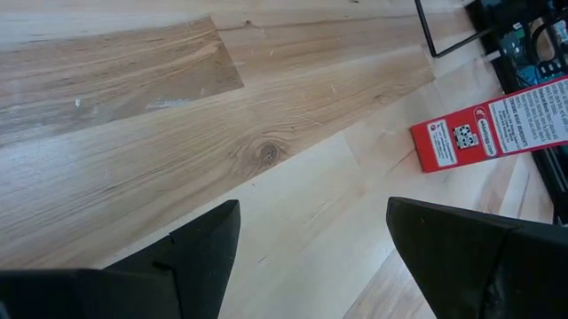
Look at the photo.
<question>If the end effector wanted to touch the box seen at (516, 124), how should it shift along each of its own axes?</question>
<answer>14.5 centimetres right; 1.4 centimetres up; 9.3 centimetres forward</answer>
